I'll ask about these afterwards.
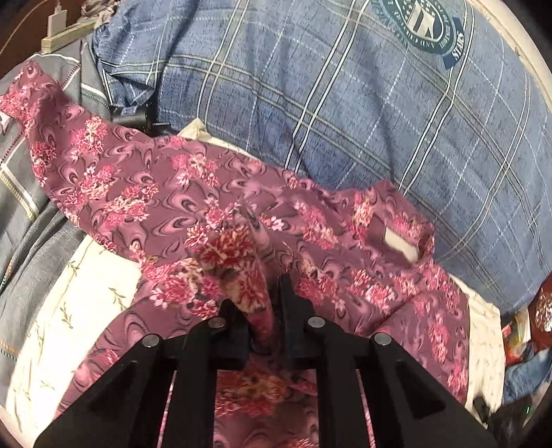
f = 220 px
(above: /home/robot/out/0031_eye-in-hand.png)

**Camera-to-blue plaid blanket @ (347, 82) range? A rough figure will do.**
23 cm

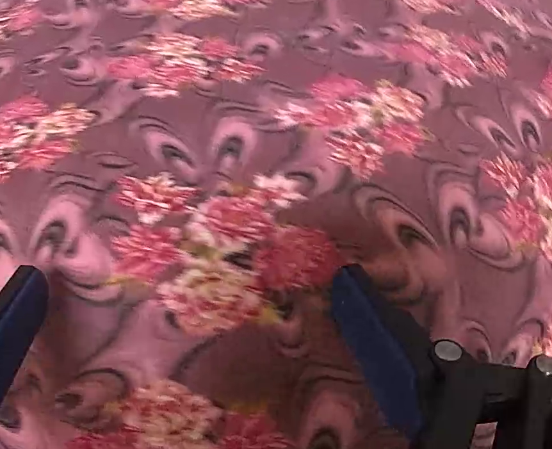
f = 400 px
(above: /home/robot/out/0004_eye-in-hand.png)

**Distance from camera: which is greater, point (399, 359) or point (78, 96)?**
point (78, 96)

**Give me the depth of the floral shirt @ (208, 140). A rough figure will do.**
15 cm

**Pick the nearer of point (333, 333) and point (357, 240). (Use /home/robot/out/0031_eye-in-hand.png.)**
point (333, 333)

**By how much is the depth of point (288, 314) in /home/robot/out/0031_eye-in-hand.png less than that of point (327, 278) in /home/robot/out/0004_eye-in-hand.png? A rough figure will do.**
4 cm

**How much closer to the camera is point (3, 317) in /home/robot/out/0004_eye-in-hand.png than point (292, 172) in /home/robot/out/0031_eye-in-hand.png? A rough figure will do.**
19 cm

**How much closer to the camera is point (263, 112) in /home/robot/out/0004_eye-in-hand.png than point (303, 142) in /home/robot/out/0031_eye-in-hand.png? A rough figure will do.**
13 cm

